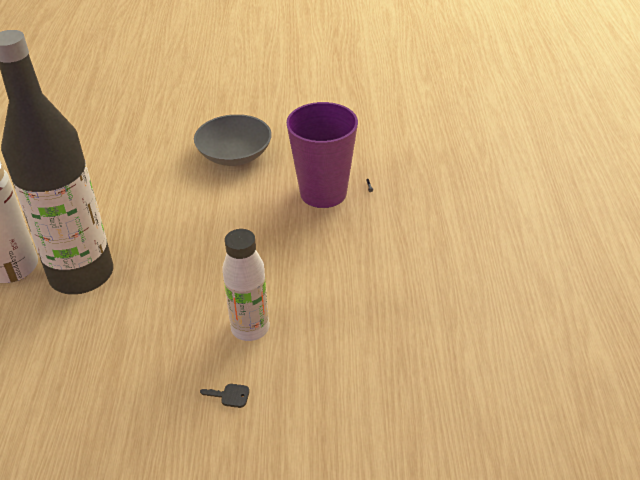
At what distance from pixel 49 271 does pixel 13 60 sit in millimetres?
256

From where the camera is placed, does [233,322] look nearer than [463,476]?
No

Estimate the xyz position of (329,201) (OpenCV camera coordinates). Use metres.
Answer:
(0.012, -0.049, 0.988)

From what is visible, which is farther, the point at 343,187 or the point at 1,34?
the point at 343,187

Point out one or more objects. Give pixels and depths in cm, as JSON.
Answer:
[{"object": "key", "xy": [230, 395], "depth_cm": 78.1}, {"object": "bowl", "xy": [232, 139], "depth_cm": 110.3}]

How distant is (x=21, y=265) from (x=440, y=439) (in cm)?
50.6

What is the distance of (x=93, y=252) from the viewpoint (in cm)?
86.9

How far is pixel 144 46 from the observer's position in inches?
51.69

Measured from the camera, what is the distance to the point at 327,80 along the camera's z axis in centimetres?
122.3

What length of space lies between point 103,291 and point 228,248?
0.704 ft

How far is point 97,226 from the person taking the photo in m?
0.863

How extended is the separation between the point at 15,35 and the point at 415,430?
0.525 metres

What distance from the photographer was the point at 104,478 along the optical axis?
0.719 metres

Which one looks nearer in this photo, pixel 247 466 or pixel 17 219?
pixel 247 466

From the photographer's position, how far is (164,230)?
0.970 meters

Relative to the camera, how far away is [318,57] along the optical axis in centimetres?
127.6

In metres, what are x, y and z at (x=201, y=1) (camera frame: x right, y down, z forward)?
(-0.217, -0.436, 1.433)

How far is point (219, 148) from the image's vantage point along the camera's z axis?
3.571 ft
